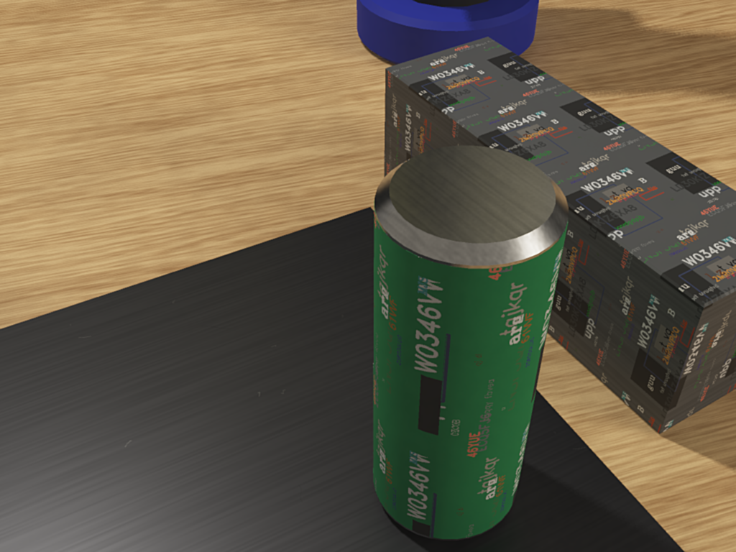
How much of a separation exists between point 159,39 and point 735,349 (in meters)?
0.432

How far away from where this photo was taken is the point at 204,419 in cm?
34.7

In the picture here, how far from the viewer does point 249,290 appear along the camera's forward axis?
0.405 meters

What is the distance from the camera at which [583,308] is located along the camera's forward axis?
1.161 ft

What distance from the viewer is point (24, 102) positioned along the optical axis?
0.535 metres

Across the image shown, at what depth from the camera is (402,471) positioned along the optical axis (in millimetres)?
285

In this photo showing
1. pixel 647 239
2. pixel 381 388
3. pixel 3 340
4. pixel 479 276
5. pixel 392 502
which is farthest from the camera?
pixel 3 340

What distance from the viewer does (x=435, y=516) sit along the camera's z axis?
29.3cm

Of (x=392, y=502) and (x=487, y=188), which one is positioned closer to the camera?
(x=487, y=188)

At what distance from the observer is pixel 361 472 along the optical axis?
1.076 feet

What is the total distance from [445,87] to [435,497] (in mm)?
203

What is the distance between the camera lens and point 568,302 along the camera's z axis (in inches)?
14.22

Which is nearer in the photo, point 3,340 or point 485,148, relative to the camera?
point 485,148

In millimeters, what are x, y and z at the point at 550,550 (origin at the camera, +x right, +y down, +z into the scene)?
(64, 96, 303)

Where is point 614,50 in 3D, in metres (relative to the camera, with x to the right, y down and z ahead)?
(0.166, -0.152, 0.584)

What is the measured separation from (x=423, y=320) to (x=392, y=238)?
0.025 metres

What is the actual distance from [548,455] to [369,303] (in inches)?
4.31
